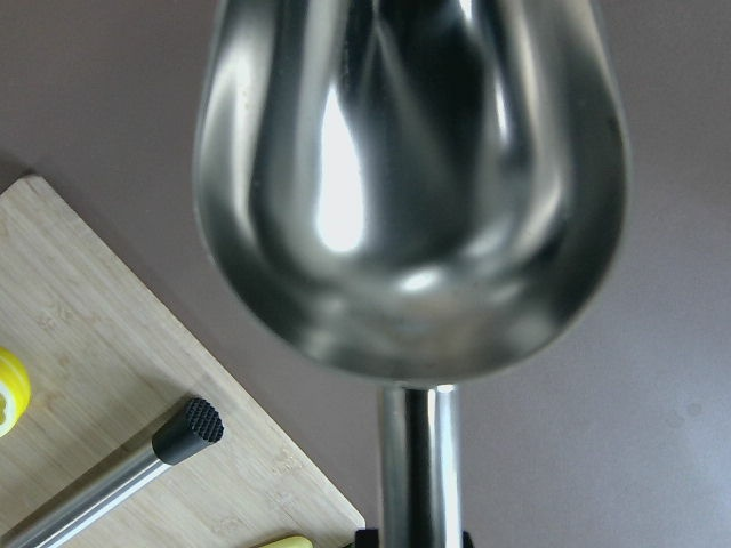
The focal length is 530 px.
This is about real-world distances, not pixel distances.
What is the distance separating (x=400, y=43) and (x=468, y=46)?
0.024 m

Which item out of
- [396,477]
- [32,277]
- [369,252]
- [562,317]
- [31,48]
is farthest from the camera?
[32,277]

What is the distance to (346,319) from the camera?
0.132 m

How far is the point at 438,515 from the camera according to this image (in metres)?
0.101

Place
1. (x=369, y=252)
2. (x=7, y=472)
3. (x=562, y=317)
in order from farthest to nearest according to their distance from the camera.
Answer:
(x=7, y=472) > (x=562, y=317) > (x=369, y=252)

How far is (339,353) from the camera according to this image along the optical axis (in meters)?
0.129

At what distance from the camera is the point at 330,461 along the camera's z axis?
0.384 m

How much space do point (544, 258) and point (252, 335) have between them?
0.244 metres

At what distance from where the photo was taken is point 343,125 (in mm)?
143

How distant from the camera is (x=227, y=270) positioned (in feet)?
0.483

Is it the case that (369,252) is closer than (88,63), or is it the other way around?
(369,252)

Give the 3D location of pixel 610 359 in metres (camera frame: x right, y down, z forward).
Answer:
(0.168, 0.060, 0.364)

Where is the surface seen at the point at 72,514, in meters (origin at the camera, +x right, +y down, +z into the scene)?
(-0.193, 0.159, 0.345)

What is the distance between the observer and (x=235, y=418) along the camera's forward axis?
13.90 inches

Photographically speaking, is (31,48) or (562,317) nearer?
(562,317)

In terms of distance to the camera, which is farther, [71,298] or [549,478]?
[549,478]

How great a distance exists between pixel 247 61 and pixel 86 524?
13.17 inches

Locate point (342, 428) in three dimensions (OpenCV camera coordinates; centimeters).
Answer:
(-1.8, 11.1, 37.6)

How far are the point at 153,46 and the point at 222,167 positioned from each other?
192 millimetres

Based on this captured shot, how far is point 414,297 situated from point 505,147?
0.055 metres

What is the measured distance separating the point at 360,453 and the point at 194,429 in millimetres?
122

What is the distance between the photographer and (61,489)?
0.363 metres

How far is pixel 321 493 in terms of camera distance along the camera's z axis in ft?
1.235
